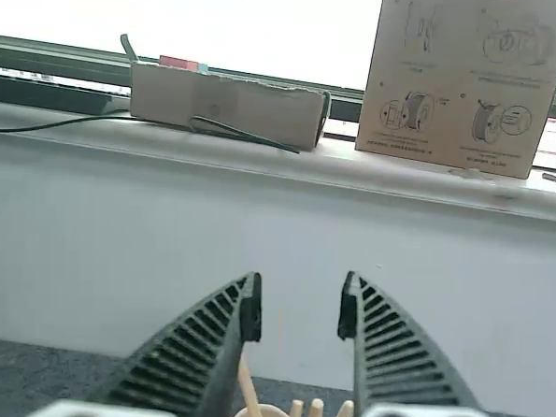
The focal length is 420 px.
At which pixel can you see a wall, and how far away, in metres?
(121, 241), 0.470 metres

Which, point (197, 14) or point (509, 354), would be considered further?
point (197, 14)

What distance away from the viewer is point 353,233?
43.5cm

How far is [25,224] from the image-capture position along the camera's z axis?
46.2 cm

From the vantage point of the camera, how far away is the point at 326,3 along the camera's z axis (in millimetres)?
653

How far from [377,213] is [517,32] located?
21.1 centimetres

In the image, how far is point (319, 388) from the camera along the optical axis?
49.7cm

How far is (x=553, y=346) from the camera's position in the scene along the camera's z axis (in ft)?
1.493

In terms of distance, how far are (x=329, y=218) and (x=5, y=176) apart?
1.106ft

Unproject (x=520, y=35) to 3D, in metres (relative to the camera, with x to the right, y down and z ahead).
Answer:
(0.224, -0.160, 0.395)

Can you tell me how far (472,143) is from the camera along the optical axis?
1.435ft

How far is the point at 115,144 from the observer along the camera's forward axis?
415 millimetres

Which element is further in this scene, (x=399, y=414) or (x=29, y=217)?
(x=29, y=217)

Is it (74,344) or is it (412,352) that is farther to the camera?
(74,344)

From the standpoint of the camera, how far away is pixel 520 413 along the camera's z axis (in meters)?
0.491

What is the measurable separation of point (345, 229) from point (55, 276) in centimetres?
33.0

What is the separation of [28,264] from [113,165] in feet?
0.522

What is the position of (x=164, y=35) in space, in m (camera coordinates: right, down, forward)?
(-0.186, -0.285, 0.696)
